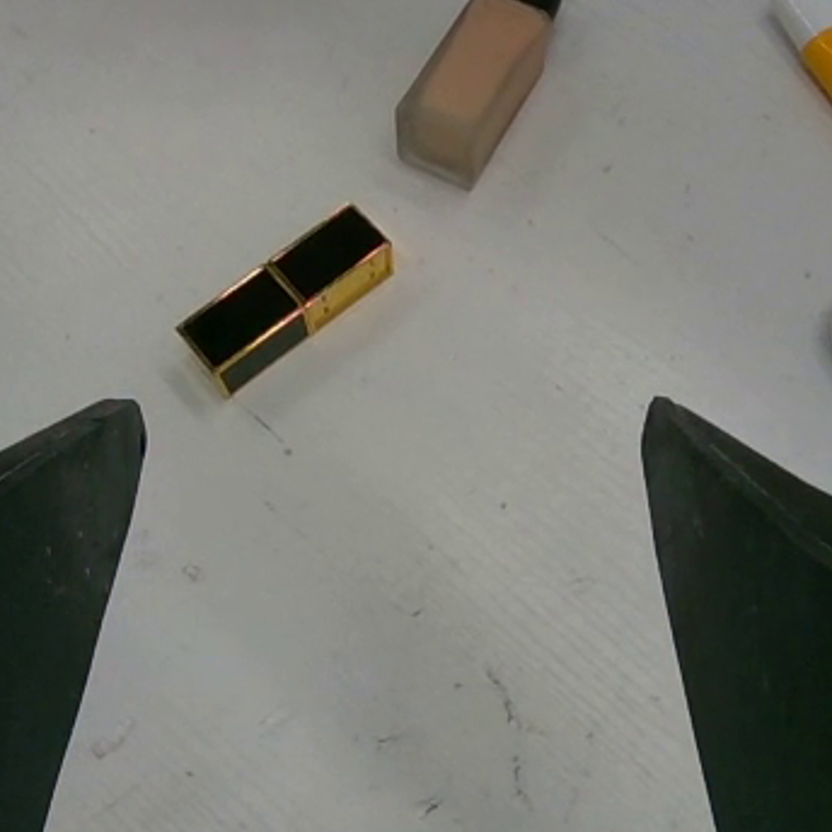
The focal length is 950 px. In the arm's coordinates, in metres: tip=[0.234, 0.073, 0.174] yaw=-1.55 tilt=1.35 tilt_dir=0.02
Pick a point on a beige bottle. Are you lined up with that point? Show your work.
Beige bottle: pixel (475, 85)
Where the gripper would land if lowered straight down: (405, 607)
Gap right in the picture ≈ 0.023 m
Gap up in the picture ≈ 0.176 m
Picture right, in the arm's axes = (cos(yaw), sin(yaw)) = (cos(-1.55), sin(-1.55)) = (0.021, -1.000)
Picture up, in the arm's axes = (-sin(yaw), cos(yaw)) = (1.000, 0.021)
Move = gap right × picture right + gap up × picture up = 0.023 × (0.021, -1.000) + 0.176 × (1.000, 0.021) = (0.176, -0.019) m
Goal = tip + move = (0.234, 0.073) + (0.176, -0.019) = (0.410, 0.054) m
Distance to move = √(0.176² + (-0.019)²) = 0.177 m
Lined up (within 0.02 m)? 0.177 ≥ 0.02, so no
